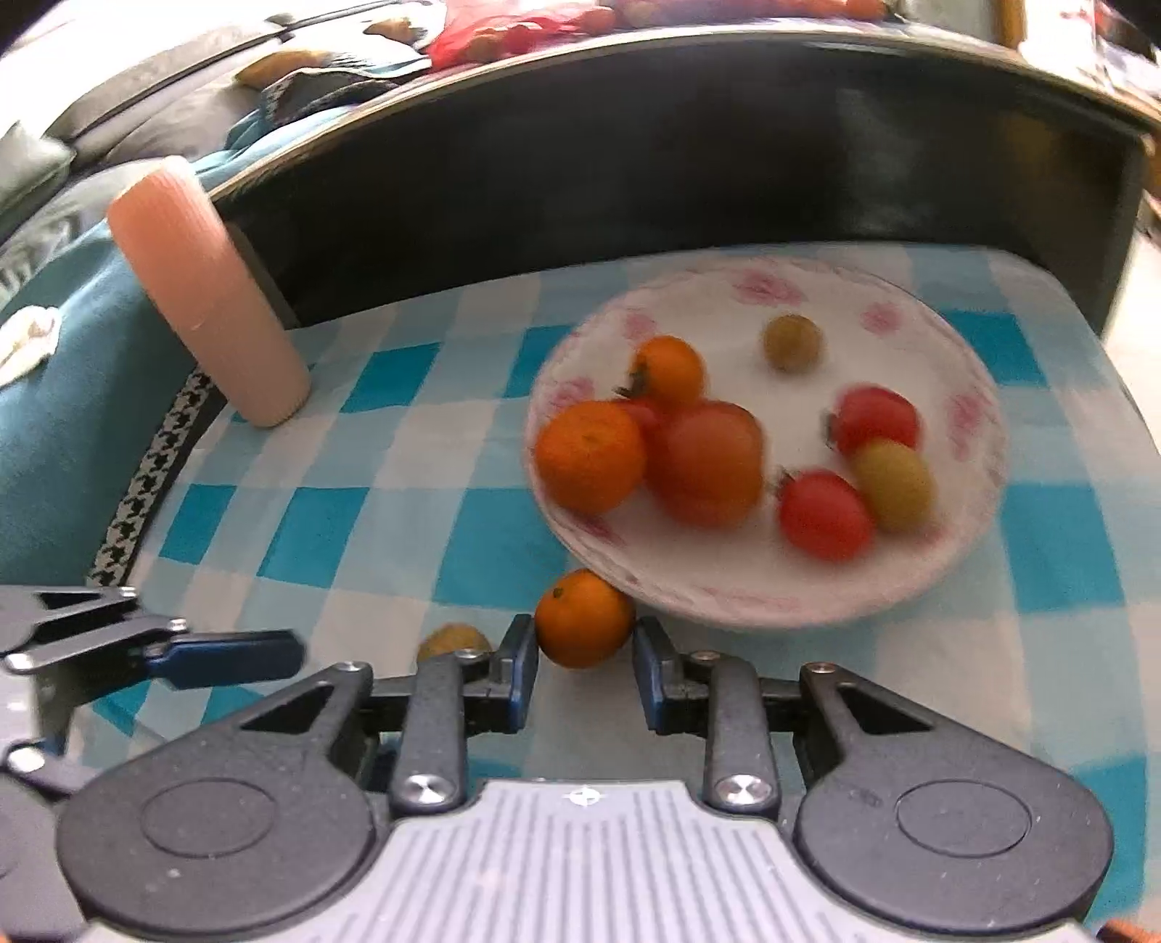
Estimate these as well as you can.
Distance (the white flowered plate at [944, 559], the pink ribbed cylinder at [211, 291]) ... 14 in
camera depth of the pink ribbed cylinder ... 9 in
the small orange breadth ... 1 in
